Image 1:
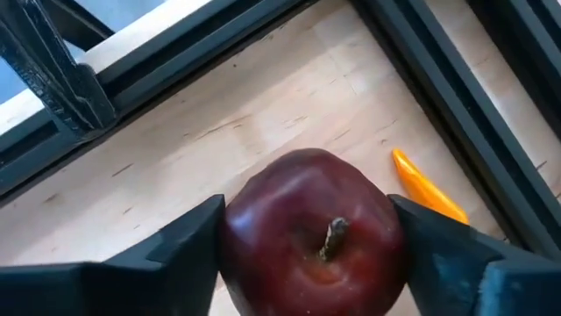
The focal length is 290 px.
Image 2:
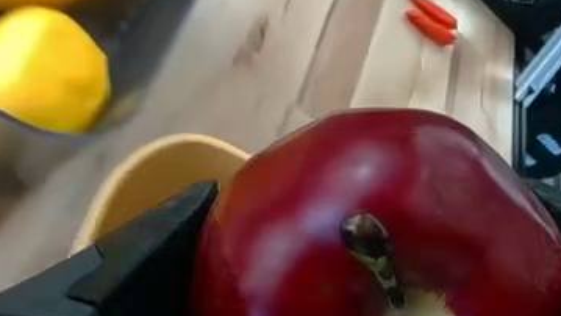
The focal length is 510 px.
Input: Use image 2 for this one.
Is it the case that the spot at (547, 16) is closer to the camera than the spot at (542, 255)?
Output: no
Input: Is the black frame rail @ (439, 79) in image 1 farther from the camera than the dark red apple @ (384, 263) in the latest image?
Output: yes
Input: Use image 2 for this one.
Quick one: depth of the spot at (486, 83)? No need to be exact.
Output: 48 cm
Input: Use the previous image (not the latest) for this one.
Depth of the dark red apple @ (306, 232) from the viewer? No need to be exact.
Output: 8 cm
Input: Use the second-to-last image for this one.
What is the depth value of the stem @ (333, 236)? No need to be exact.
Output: 8 cm
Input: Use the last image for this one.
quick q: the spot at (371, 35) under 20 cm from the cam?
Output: no
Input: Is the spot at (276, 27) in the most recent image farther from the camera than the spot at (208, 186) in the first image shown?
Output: yes
